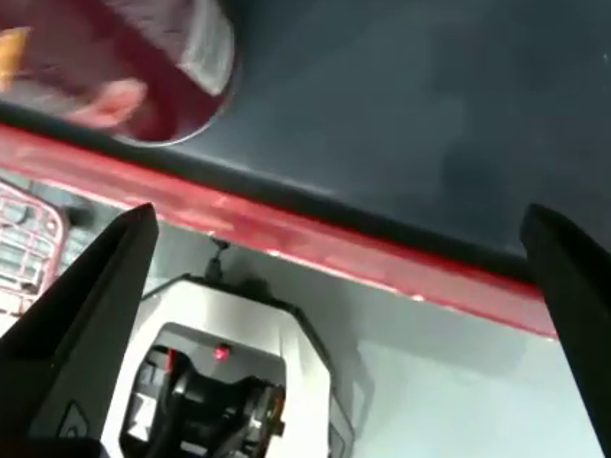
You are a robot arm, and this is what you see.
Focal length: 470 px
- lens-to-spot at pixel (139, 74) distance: 127 mm
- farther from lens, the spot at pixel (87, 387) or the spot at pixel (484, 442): the spot at pixel (484, 442)
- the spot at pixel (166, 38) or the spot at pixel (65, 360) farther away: the spot at pixel (166, 38)
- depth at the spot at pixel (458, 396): 1047 mm
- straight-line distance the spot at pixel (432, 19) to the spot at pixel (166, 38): 101 mm
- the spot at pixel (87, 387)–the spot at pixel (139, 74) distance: 82 mm
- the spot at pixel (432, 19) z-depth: 177 mm
